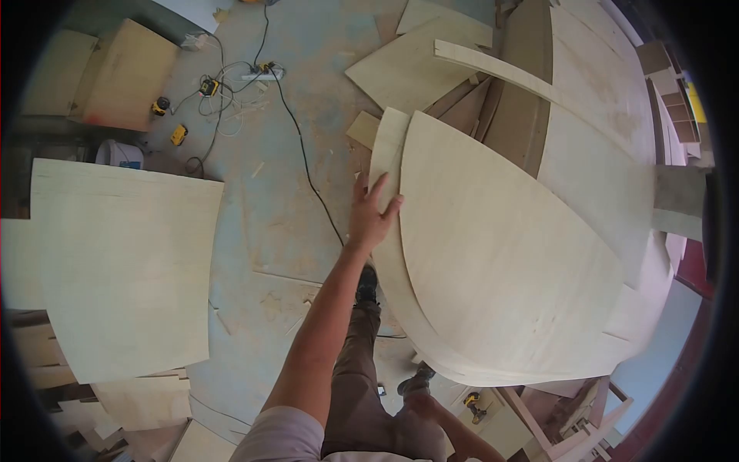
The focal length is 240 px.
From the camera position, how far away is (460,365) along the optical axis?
56.4cm

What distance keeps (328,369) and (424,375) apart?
3.411 feet

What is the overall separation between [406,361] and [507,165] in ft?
3.672

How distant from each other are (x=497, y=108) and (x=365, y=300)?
1.086 meters

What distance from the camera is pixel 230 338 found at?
1.195 meters

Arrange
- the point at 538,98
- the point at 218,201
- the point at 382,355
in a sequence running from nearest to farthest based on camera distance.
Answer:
1. the point at 538,98
2. the point at 218,201
3. the point at 382,355

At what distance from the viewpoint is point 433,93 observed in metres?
0.929

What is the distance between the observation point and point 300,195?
1049 millimetres

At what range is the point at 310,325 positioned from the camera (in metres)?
0.369

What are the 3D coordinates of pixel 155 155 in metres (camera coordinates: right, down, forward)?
(-1.261, -0.451, 1.008)

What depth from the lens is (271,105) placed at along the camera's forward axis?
979 mm

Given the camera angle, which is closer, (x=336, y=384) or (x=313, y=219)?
(x=336, y=384)

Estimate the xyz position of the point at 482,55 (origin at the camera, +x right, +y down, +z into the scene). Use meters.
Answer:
(0.350, -0.492, 0.472)

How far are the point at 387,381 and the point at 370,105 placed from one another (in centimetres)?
147.4

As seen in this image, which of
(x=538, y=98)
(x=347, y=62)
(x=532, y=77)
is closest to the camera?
(x=532, y=77)

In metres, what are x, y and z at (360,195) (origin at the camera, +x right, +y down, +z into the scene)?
(0.003, -0.068, 0.489)

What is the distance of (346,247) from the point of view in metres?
0.453

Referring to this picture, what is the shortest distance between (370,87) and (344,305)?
0.945 metres

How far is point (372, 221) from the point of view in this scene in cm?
45.3

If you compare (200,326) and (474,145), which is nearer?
(474,145)

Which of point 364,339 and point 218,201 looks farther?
point 218,201

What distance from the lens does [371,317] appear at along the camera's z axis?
3.030 feet

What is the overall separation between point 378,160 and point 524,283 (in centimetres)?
50.2
